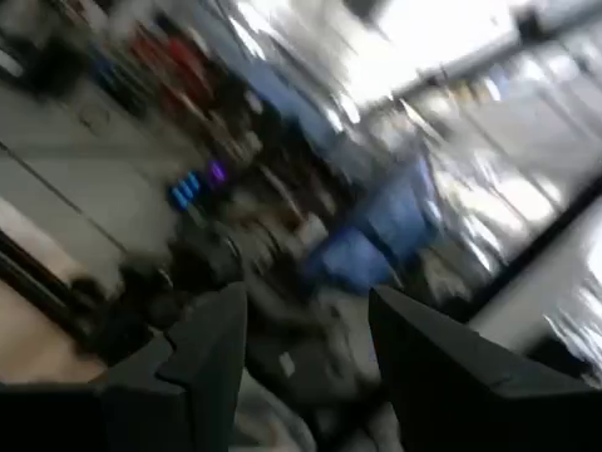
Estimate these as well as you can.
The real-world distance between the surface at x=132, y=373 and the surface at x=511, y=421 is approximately 5.3cm.
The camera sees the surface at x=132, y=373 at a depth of 6.0cm.
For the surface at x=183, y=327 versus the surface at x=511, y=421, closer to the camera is the surface at x=511, y=421.
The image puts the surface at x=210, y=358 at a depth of 6.7cm.
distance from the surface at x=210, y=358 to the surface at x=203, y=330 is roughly 0.9cm
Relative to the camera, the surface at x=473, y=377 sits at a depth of 6.2cm.
